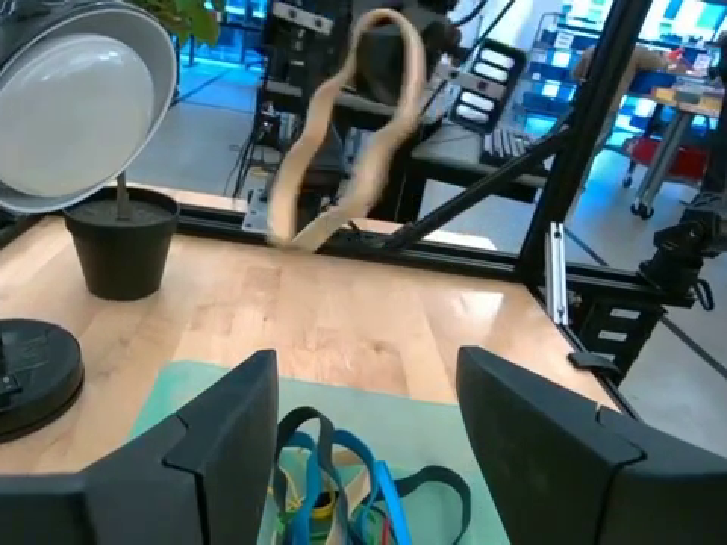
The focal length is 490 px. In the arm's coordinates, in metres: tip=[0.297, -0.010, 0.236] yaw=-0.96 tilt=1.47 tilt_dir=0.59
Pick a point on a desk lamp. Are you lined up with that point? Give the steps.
Desk lamp: at (53, 74)
Spot straight below the gripper: below the picture
Offset right in the picture ≈ -0.139 m
Offset up in the picture ≈ 0.150 m
Picture right, in the arm's axes = (cos(yaw), sin(yaw)) = (cos(-0.96), sin(-0.96)) = (0.574, -0.819)
Picture up, in the arm's axes = (-sin(yaw), cos(yaw)) = (0.819, 0.574)
Move = offset right · picture right + offset up · picture up = -0.139 · (0.574, -0.819) + 0.150 · (0.819, 0.574) = (0.043, 0.200) m
Goal = tip + move = (0.297, -0.010) + (0.043, 0.200) = (0.340, 0.190) m
Length of the move = √(0.043² + 0.200²) = 0.205 m
Lined up (within 0.02 m)? 0.205 ≥ 0.02, so no
